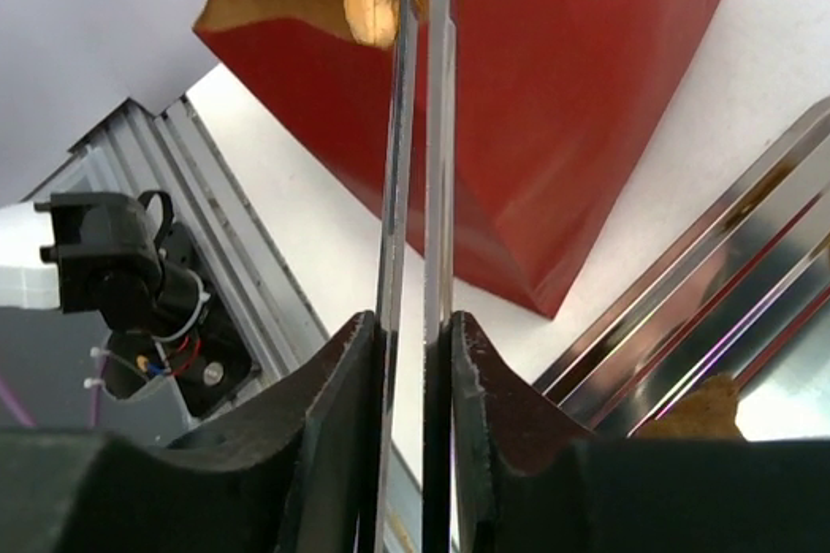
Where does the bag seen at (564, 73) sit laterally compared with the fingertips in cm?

Just about 6.3 cm right.

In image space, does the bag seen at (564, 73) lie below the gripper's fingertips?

No.

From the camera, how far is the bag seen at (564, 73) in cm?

About 28.5 cm from the camera.

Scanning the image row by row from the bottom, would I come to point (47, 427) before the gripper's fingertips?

Yes.

